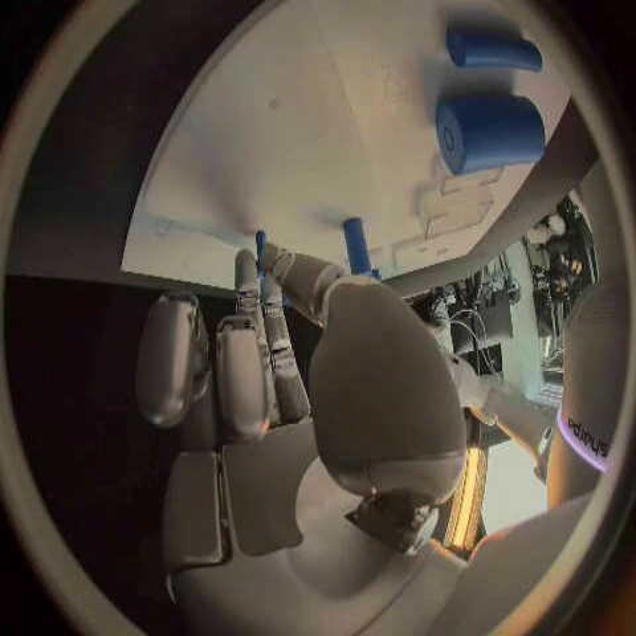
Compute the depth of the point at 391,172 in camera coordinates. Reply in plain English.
From the lens, the point at 391,172 is about 10.1 cm away.
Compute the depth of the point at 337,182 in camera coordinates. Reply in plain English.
From the lens, the point at 337,182 is about 10.6 cm away.
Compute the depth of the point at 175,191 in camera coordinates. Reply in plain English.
From the lens, the point at 175,191 is about 7.5 cm away.
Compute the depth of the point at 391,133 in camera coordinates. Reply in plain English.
From the lens, the point at 391,133 is about 7.3 cm away.
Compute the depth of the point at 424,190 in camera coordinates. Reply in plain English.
From the lens, the point at 424,190 is about 11.7 cm away.
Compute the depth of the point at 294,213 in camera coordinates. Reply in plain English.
From the lens, the point at 294,213 is about 12.9 cm away.
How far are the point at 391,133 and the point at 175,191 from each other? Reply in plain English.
The segment joining the point at 391,133 and the point at 175,191 has a length of 12.6 cm.
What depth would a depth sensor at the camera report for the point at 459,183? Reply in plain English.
The depth of the point at 459,183 is 9.3 cm.
